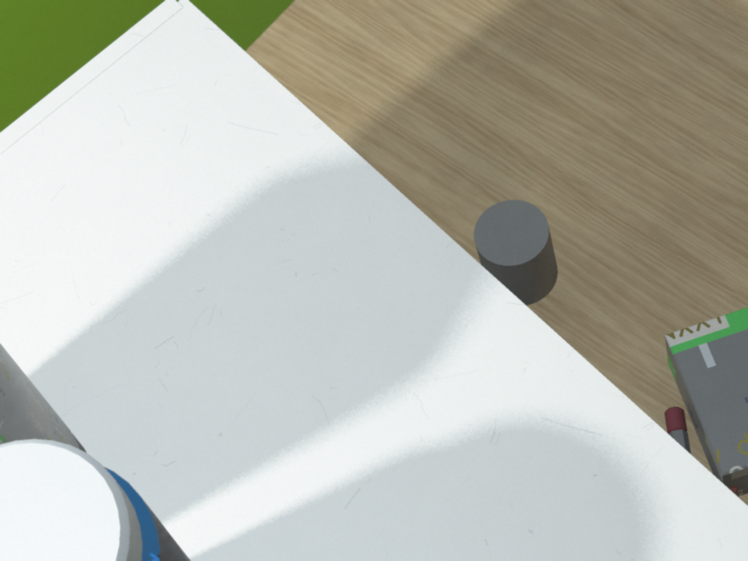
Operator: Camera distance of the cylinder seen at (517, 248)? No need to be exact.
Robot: 34 in
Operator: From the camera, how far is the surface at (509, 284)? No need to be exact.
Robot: 35 in
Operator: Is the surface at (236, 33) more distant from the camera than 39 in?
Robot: yes
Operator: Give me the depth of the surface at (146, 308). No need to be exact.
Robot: 26 in
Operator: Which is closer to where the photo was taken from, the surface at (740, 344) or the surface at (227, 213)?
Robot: the surface at (227, 213)
